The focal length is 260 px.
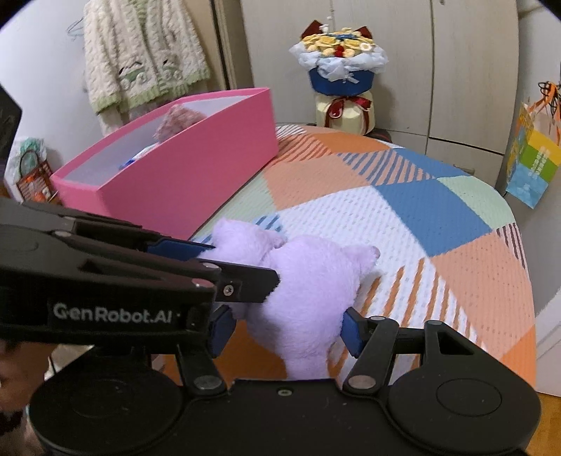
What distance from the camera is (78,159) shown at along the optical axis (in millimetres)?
276

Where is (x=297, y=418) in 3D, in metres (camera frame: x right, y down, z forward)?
(0.003, 0.036, 0.047)

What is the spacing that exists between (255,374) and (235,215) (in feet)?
0.613

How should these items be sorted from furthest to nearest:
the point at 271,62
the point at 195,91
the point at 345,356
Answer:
the point at 195,91, the point at 271,62, the point at 345,356

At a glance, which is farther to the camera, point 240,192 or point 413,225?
point 240,192

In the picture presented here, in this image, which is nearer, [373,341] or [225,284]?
[373,341]

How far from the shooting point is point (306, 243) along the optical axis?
0.456ft

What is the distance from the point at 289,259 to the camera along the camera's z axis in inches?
5.25

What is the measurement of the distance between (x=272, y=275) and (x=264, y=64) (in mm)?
1041

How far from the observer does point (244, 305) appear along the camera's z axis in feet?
0.425

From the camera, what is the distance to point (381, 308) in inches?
7.60

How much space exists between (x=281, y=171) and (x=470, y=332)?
0.311 m

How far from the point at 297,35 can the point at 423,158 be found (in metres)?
0.738

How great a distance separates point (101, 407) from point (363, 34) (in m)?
0.900

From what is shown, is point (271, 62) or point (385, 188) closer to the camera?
point (385, 188)

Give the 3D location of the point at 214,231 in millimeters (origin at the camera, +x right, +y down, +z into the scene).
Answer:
(-42, -10, 155)

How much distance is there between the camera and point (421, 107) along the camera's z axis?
0.757 meters

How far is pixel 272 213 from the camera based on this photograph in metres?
0.295

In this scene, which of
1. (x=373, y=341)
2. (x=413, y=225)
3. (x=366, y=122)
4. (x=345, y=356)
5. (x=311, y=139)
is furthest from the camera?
(x=366, y=122)

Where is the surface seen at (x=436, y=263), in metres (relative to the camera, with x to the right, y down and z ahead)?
(0.144, 0.014, 0.217)

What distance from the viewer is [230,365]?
0.562ft

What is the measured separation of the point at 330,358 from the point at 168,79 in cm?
119.2

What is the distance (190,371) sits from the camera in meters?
0.060
